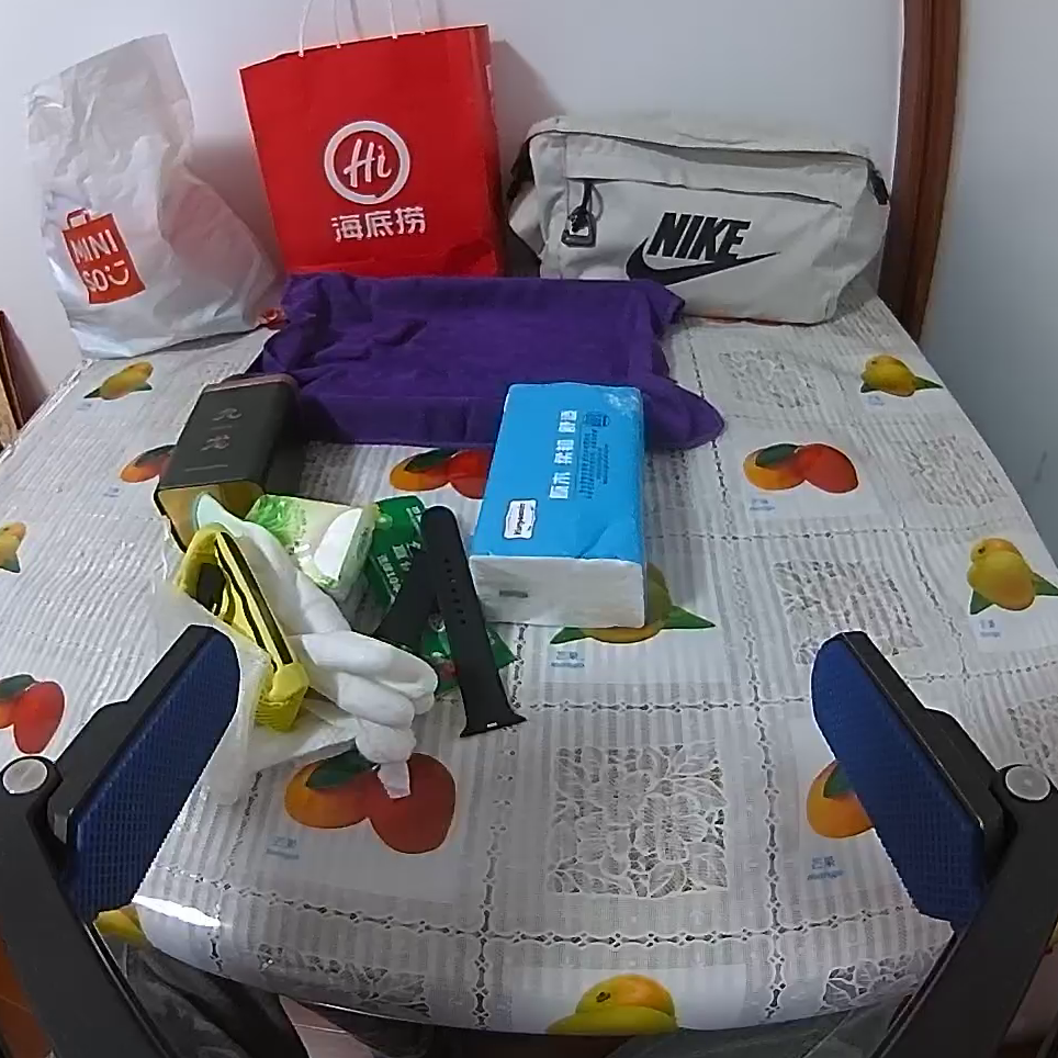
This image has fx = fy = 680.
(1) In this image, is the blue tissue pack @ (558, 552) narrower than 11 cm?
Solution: Yes
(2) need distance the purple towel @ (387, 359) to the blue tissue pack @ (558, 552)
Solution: 32 cm
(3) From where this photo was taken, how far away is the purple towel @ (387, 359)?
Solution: 59 cm
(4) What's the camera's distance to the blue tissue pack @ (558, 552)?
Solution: 33 cm
